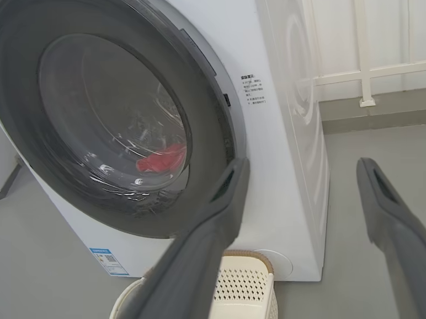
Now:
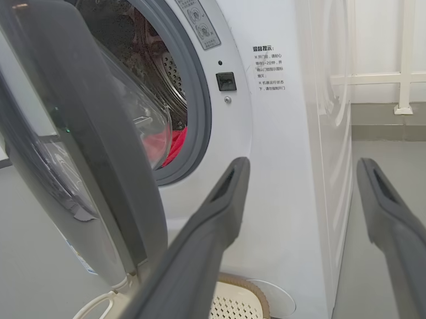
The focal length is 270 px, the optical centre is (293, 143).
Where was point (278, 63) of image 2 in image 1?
[259, 85]
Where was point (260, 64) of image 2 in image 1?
[247, 87]
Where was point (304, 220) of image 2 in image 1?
[290, 195]
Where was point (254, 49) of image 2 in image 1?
[241, 77]
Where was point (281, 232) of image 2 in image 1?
[274, 208]
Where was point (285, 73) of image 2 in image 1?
[264, 91]
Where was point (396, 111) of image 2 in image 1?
[361, 104]
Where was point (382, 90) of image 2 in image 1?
[348, 87]
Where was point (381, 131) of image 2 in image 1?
[350, 123]
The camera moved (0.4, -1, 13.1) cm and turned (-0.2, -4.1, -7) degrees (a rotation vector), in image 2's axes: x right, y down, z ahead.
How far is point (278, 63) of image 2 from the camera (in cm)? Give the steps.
In image 1: (259, 85)
Lens distortion: small
Without the rotation = (259, 85) rotated by (0.2, 4.1, 7) degrees = (286, 82)
Shift in y = 82 - 63 = 19 px
Pixels from centre = 82 - 143 = -61 px
Depth = (focal length · move down - pixels from centre · move ahead) / shift = (270 · (-1) - (-61) · 13.1) / 19 = (-270 - (-799.1)) / 19 = 529.1 / 19 = 27.8 cm
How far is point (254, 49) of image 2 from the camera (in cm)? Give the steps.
In image 1: (241, 77)
Lens distortion: small
Without the rotation = (241, 77) rotated by (0.2, 4.1, 7) degrees = (269, 72)
Shift in y = 72 - 49 = 23 px
Pixels from centre = 72 - 143 = -71 px
Depth = (focal length · move down - pixels from centre · move ahead) / shift = (270 · (-1) - (-71) · 13.1) / 23 = (-270 - (-930.1)) / 23 = 660.1 / 23 = 28.7 cm
